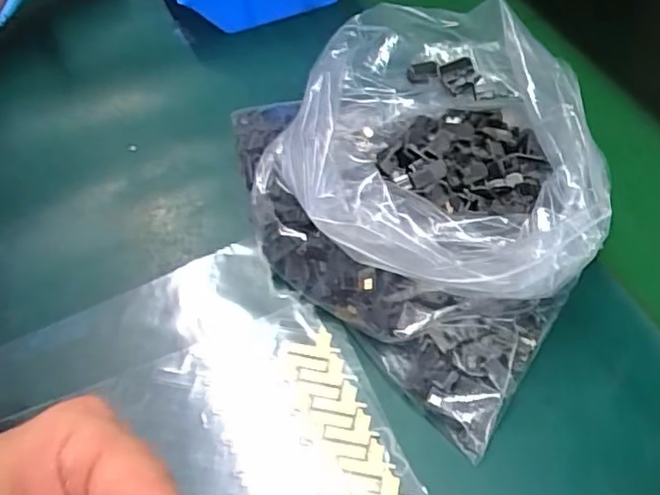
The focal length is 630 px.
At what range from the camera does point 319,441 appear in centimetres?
32.4

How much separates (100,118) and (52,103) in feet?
0.12

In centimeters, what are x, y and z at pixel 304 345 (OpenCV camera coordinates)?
(-1.1, 5.2, 35.1)

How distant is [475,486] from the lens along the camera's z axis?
304 mm

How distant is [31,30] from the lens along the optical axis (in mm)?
496

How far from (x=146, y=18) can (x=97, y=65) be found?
61 millimetres

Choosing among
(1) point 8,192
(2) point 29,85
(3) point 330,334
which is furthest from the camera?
(2) point 29,85

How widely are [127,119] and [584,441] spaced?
0.36 m

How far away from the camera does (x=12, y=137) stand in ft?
1.46

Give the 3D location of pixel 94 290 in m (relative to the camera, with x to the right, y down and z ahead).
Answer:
(-0.126, 0.022, 0.377)

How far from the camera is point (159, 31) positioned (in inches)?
19.67

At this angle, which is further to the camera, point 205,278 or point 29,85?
point 29,85

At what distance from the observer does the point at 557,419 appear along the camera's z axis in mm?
316

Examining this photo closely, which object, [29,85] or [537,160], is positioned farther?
[29,85]

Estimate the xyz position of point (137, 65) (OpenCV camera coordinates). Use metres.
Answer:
(-0.138, -0.136, 0.485)

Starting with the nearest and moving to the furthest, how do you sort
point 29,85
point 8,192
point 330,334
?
point 330,334 < point 8,192 < point 29,85

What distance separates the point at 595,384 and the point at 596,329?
30mm

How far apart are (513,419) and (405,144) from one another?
16.6 cm

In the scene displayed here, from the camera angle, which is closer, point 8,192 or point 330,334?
point 330,334

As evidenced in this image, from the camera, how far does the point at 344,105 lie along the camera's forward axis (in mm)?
370

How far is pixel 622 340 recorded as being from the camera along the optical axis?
1.089ft

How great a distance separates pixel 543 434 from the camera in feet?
1.03

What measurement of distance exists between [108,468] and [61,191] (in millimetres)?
259
